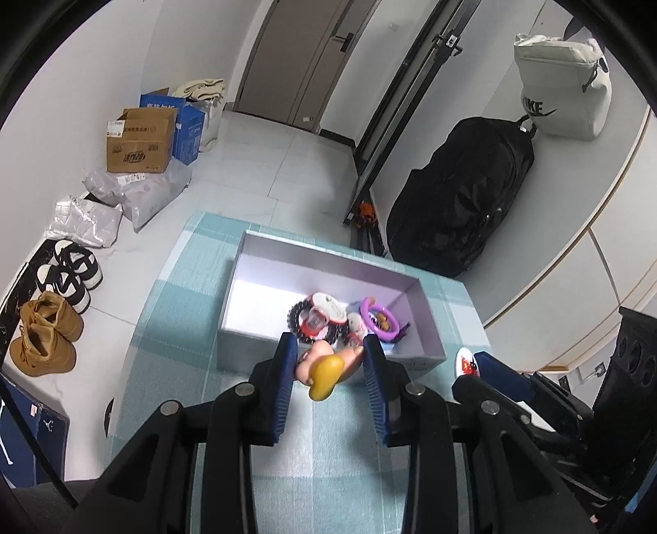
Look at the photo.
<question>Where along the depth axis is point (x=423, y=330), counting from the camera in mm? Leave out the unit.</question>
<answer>229</answer>
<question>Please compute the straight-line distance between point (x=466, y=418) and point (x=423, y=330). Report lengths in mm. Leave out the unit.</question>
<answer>170</answer>
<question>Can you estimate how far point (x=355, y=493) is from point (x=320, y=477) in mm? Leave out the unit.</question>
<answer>33</answer>
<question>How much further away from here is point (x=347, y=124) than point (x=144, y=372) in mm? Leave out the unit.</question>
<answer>1916</answer>
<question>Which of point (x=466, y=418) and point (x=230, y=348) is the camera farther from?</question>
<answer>point (x=230, y=348)</answer>
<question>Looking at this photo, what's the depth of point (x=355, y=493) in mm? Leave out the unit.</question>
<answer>144</answer>
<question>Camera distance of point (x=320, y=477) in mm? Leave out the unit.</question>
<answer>147</answer>
